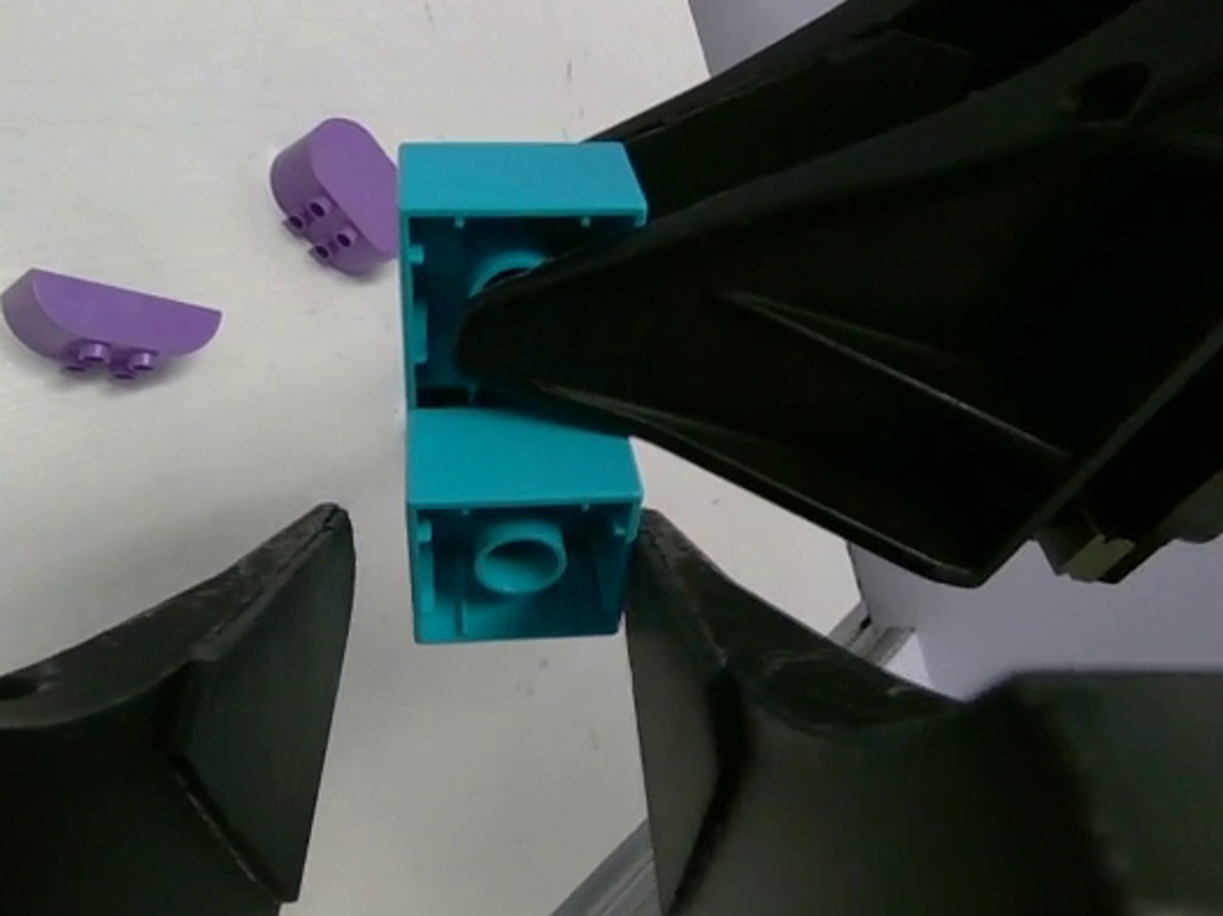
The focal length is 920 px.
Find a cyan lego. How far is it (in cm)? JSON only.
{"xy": [521, 503], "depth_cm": 11.9}
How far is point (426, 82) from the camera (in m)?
0.456
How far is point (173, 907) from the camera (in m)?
0.071
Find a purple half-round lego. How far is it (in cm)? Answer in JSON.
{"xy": [331, 177], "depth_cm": 36.6}
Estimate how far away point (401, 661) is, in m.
0.390
